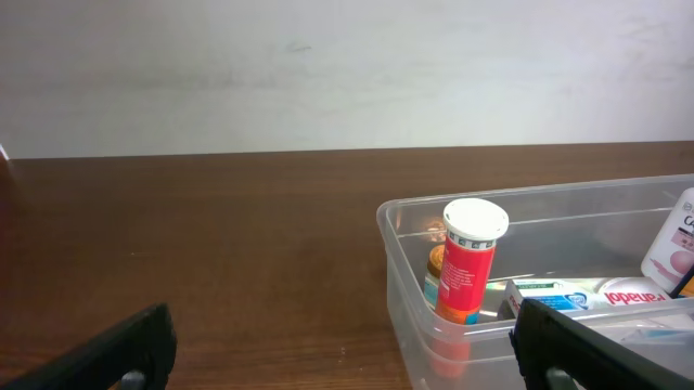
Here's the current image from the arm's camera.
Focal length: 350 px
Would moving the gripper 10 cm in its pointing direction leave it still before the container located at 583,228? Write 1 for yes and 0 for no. 1
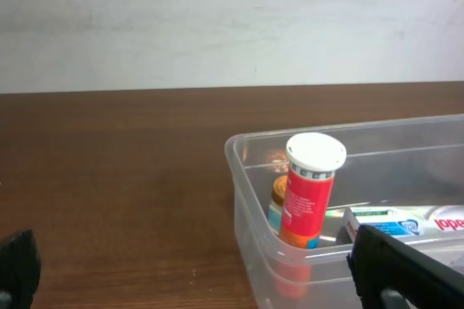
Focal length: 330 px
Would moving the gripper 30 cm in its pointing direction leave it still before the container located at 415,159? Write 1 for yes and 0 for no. 0
